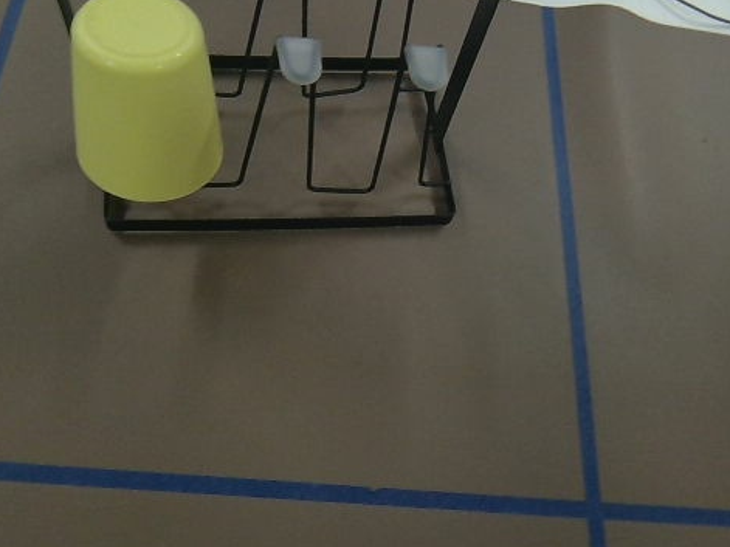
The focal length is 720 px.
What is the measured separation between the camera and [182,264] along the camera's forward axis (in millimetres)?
452

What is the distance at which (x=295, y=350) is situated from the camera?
44.2 cm

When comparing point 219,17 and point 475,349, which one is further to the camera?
point 219,17

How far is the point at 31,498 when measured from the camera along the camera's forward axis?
1.270 ft

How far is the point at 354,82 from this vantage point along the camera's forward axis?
0.522 m

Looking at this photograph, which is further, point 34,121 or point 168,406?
point 34,121

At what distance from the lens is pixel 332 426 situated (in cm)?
42.7

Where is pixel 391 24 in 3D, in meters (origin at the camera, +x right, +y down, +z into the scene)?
(0.020, -0.193, 0.556)

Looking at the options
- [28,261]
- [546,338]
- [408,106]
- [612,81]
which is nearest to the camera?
[28,261]

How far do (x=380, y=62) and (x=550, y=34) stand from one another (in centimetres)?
15.3

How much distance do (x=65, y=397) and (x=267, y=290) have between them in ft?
0.433

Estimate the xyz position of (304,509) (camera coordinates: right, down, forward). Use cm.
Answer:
(-3.4, 13.3, 40.6)

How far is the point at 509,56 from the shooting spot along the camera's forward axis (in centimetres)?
56.1

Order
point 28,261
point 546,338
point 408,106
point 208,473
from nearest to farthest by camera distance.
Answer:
point 208,473
point 28,261
point 546,338
point 408,106

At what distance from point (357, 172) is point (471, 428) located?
187mm

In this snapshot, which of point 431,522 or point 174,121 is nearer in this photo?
point 174,121

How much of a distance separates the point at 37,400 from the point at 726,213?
484 millimetres

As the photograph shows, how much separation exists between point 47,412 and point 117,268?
94 mm

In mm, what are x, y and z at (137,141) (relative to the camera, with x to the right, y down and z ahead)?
(-108, -63, 341)

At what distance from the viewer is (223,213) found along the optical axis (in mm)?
466

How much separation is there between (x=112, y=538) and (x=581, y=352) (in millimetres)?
304

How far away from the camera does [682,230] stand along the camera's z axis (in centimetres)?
52.2

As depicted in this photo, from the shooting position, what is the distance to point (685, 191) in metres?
0.536
